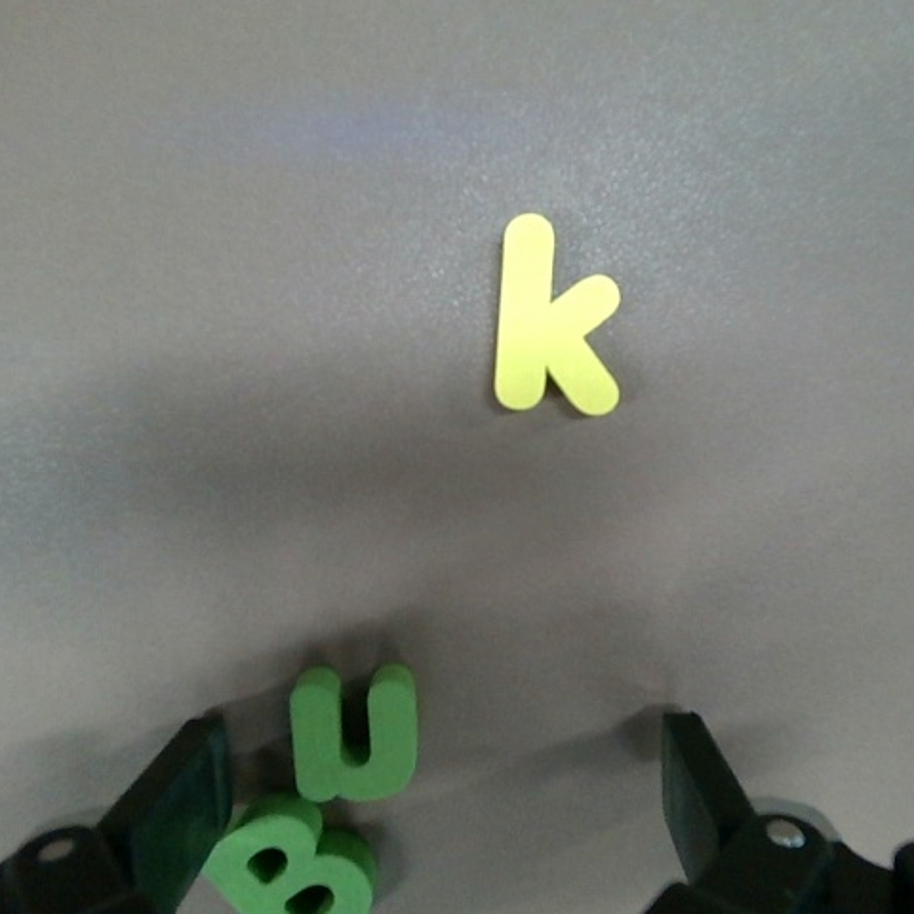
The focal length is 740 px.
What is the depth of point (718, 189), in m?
0.132
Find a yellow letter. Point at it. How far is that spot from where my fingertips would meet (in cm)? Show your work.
Where the fingertips would meet: at (446, 728), depth: about 16.4 cm
Yellow letter: at (543, 332), depth: about 12.8 cm
Ahead = object depth - fingertip depth = 12.8 - 16.4 = -3.6 cm
Right of the fingertips: about 1.9 cm
Down from the fingertips: about -8.2 cm
Total distance = sqrt(ahead^2 + right^2 + down^2) = sqrt((-3.6)^2 + 1.9^2 + (-8.2)^2) = 9.2 cm
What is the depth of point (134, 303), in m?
0.132
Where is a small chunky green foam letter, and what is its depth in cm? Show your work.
Location: (332, 766)
Opposite edges: (291, 737), (415, 731)
Apparent size = sqrt((415 - 291)^2 + (737 - 731)^2) = 124 px
Physical size: about 2.3 cm
Depth = focal length * physical size / apparent size = 740 * 2.3 / 124 = 13.7 cm
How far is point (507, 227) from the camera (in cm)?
13.2
